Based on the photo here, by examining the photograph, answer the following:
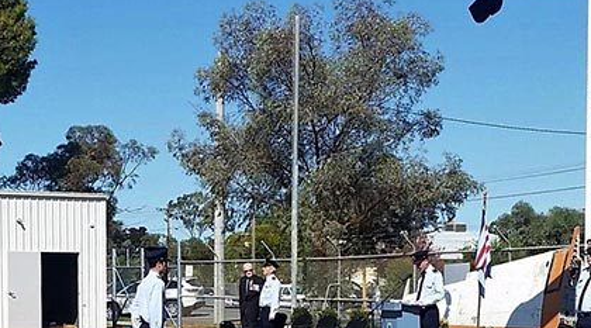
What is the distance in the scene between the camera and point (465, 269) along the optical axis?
26.2 metres

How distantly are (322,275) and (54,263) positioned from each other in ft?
27.8

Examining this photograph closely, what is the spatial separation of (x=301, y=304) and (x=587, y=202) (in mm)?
10787

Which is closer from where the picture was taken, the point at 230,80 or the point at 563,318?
the point at 563,318

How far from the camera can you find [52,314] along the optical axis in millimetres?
33054

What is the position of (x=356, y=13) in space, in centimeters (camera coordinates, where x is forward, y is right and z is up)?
(3364, 178, 443)

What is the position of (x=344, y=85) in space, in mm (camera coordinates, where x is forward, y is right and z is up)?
(32995, 1392, 2279)

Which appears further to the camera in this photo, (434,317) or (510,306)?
(510,306)

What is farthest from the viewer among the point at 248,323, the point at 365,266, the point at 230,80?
the point at 230,80

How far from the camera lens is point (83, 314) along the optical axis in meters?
31.2

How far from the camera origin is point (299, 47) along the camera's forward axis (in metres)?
30.3

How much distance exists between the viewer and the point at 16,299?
29610mm

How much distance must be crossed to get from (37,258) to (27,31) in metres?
17.8

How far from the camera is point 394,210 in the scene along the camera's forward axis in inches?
1333

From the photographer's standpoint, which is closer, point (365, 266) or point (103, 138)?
point (365, 266)

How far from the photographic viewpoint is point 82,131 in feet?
181

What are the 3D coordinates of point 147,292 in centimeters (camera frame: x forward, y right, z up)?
(1352, -180, -155)

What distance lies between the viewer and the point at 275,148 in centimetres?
3372

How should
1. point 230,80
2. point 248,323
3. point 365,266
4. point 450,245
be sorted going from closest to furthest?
1. point 248,323
2. point 365,266
3. point 230,80
4. point 450,245

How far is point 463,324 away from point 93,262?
12108 millimetres

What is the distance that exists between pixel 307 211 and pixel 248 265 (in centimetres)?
1216

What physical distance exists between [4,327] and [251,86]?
33.4 ft

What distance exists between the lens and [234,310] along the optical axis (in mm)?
40146
